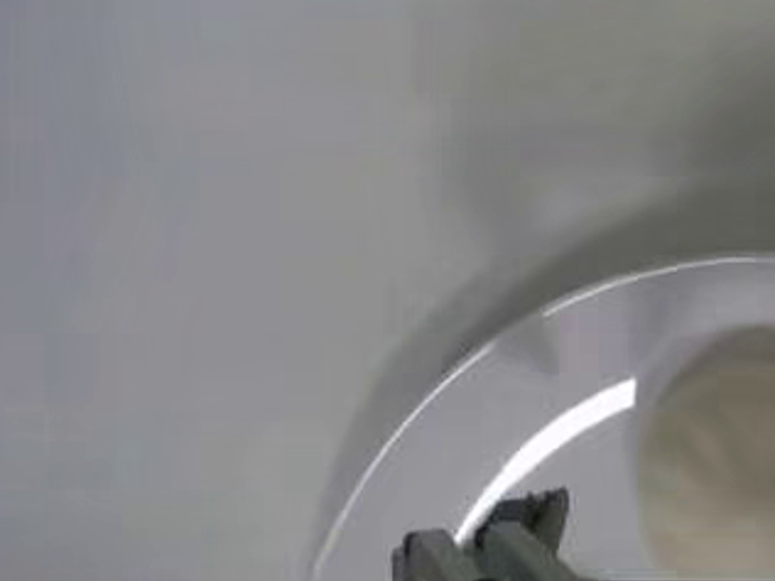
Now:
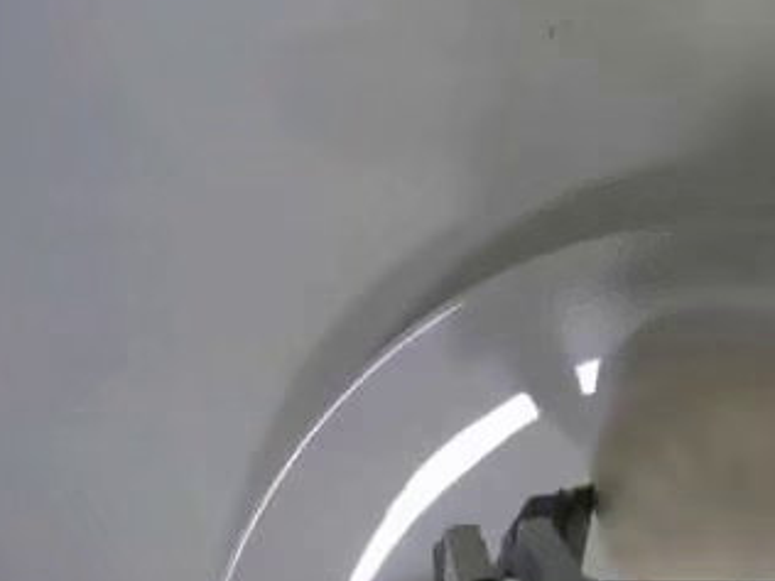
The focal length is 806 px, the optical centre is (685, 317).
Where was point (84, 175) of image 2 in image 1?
[182, 212]
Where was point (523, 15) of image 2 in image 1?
[569, 66]
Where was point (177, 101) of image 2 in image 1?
[263, 146]
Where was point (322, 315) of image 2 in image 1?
[392, 334]
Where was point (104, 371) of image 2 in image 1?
[200, 385]
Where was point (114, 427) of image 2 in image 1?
[208, 435]
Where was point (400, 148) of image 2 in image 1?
[461, 185]
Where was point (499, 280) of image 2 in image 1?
[552, 304]
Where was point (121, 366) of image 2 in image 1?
[215, 381]
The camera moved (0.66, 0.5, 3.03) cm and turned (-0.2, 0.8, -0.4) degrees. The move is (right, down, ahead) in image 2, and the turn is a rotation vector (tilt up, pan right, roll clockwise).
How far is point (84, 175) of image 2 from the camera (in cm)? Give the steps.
In image 1: (182, 212)
Lens distortion: too large to triangulate
Estimated depth ≈ 25.1 cm
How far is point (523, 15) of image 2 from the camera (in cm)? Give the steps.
In image 1: (569, 66)
Lens distortion: small
Corrected for the turn = (569, 66) rotated by (0.2, -0.8, 0.4) degrees = (559, 62)
Shift in y = 62 − 15 = 47 px
Pixels from centre = 62 − 317 = -255 px
Depth = (focal length × move down − pixels from centre × move ahead) / shift = (806 × 0.5 − (-255) × 3.03) / 47 = (403 − (-772.65)) / 47 = 1175.65 / 47 = 25.0 cm
